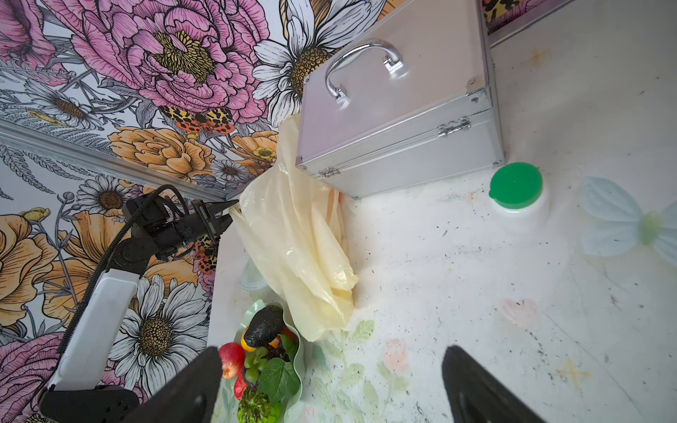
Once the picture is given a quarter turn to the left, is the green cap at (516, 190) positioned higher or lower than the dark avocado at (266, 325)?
Higher

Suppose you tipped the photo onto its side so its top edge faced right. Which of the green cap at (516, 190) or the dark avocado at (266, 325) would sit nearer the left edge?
The dark avocado

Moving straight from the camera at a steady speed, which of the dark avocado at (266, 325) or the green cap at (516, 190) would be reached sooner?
The green cap

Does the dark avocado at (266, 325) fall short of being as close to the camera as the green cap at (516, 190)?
Yes

